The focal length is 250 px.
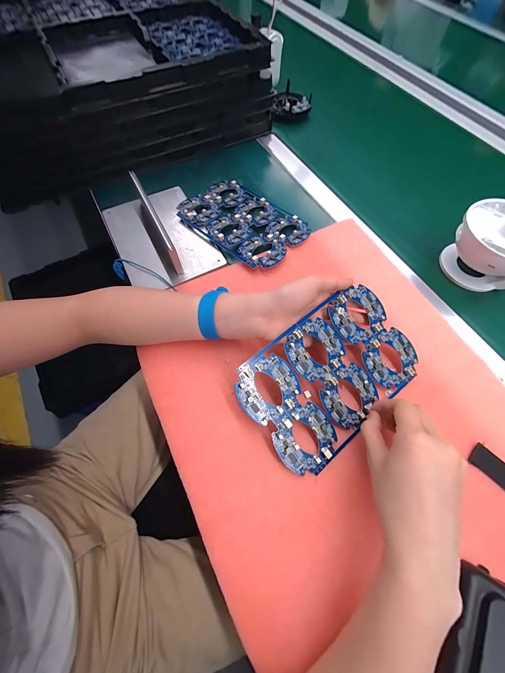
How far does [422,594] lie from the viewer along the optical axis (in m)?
0.167

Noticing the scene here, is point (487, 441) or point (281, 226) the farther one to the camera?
point (281, 226)

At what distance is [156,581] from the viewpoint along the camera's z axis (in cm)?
38.0

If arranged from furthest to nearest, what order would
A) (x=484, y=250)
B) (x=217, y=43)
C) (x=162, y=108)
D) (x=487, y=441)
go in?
(x=217, y=43) > (x=162, y=108) > (x=484, y=250) > (x=487, y=441)

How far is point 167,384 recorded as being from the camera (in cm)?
30.5

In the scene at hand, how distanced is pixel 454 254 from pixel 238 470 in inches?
17.93

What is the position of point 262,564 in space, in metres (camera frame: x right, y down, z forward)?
(0.009, 0.213, 0.234)

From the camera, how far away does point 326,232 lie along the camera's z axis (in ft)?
1.344

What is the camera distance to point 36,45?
0.422 m

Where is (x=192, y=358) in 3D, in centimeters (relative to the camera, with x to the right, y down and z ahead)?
(-7.6, 2.7, 31.7)

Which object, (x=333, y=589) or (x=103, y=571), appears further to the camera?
(x=103, y=571)

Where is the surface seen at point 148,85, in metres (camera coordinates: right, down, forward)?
(-0.161, -0.388, 0.385)

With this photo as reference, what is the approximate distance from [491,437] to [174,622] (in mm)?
491

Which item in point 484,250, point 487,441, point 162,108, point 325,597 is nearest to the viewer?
point 325,597

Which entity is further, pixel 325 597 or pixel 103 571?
pixel 103 571

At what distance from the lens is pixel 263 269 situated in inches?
14.50

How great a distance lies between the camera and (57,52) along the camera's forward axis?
1.432ft

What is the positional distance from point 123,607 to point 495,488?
1.606ft

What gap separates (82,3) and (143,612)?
110.5 cm

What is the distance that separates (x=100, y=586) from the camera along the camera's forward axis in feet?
1.134

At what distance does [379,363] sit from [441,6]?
1505mm

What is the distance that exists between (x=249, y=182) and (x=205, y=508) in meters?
0.516

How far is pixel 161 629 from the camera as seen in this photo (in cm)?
35.2
